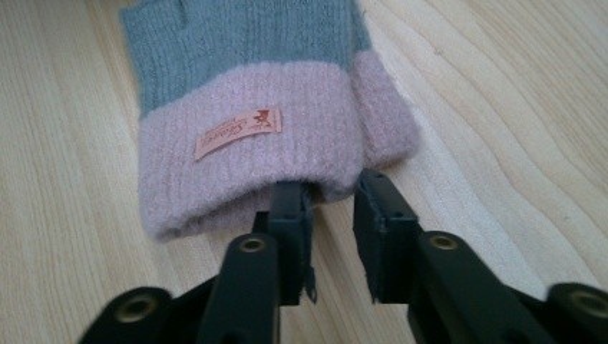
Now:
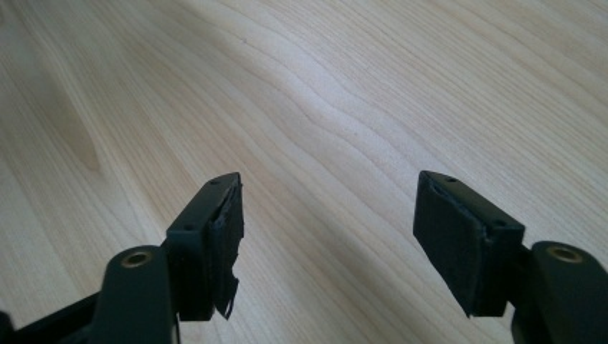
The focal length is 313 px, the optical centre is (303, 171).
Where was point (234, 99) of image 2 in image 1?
[416, 127]
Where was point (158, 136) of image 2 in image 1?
hidden
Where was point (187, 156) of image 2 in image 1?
hidden
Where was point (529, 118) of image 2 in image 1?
out of view
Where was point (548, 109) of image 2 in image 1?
out of view
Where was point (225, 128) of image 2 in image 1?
[400, 161]
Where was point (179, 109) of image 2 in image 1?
hidden
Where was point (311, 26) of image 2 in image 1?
[530, 56]
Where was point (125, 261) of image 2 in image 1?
on the gripper
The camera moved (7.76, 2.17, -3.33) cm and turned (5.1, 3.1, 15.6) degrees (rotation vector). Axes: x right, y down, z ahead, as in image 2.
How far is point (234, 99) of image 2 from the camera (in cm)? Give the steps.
In image 1: (416, 127)
Lens distortion: small
Without the rotation = (416, 127) rotated by (-5.1, -3.1, -15.6) degrees = (384, 130)
Disparity in x = 384 - 234 = 150 px
Pixels from centre = 384 - 303 = 81 px
Depth = (focal length * move right - pixels from centre * move ahead) / disparity = (313 * 7.76 - 81 * (-3.33)) / 150 = (2428.88 - (-269.73)) / 150 = 2698.61 / 150 = 18.0 cm
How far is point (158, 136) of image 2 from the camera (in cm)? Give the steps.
In image 1: hidden, so can't triangulate
Depth by eye ≈ 17.5 cm
